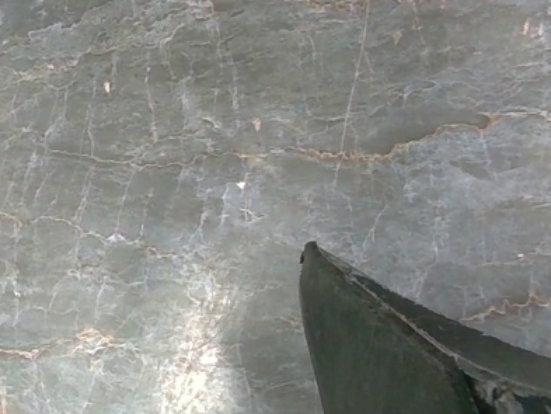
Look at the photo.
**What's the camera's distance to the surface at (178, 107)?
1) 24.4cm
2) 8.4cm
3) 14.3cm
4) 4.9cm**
1

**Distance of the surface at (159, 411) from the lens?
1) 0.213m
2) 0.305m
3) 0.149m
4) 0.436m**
1

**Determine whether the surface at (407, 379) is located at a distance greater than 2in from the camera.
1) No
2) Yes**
2

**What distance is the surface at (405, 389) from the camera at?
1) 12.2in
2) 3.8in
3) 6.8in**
2

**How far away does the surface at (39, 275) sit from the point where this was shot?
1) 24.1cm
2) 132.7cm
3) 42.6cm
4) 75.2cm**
1

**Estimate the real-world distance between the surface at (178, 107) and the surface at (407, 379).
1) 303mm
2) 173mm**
2

